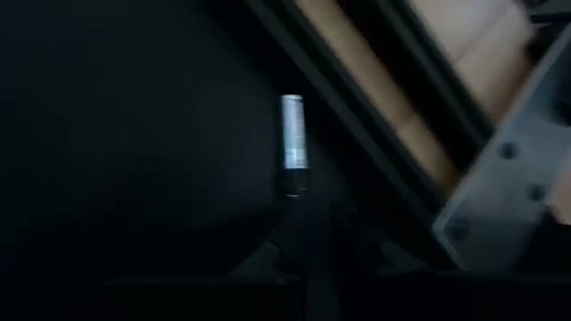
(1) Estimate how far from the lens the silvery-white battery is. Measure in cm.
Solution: about 13.8 centimeters
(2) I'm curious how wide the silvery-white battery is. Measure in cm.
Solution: about 1.0 centimeters
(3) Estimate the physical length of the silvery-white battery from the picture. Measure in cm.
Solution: about 3.5 centimeters
